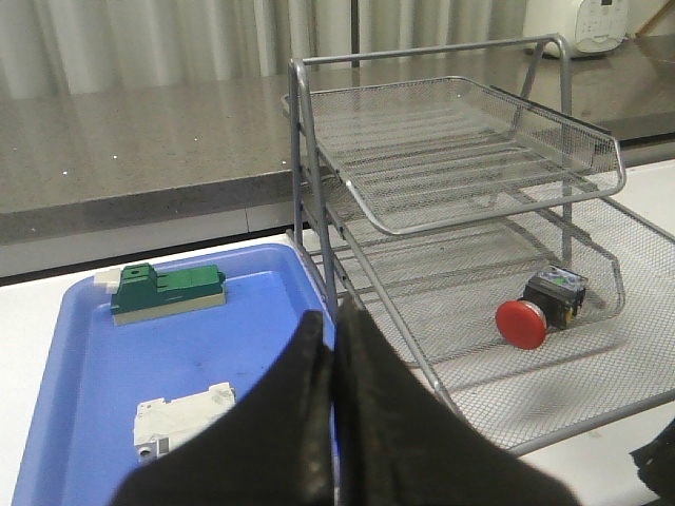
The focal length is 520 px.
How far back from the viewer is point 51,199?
2.098 feet

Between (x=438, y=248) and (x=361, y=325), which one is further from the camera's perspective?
(x=438, y=248)

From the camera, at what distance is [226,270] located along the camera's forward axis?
63.4cm

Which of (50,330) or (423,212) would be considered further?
(50,330)

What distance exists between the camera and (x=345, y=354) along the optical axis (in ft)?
0.33

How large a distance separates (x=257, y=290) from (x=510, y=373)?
11.59 inches

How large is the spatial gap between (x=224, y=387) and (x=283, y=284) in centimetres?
20.2

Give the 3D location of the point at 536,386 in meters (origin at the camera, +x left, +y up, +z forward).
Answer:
(-0.179, -0.141, 0.470)

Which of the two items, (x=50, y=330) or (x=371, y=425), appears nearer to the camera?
(x=371, y=425)

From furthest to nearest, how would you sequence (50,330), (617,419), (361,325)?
1. (50,330)
2. (617,419)
3. (361,325)

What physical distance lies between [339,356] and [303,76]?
0.42 metres

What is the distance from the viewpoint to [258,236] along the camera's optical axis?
2.430ft

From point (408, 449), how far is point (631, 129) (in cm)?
93.8

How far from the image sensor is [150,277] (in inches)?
22.14

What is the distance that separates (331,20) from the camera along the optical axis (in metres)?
1.28

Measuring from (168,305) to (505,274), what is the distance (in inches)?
15.43

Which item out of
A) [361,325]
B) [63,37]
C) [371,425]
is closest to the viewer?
[371,425]

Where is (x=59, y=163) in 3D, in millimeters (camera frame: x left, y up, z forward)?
(402, 95, 752)

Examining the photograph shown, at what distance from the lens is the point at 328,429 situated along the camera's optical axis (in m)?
0.08

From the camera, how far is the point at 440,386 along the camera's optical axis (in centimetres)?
33.4

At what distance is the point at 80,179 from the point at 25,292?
16.0 centimetres

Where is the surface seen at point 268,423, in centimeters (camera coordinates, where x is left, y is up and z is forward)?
(1.0, -2.7, 7.3)

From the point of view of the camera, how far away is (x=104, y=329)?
56.1 centimetres
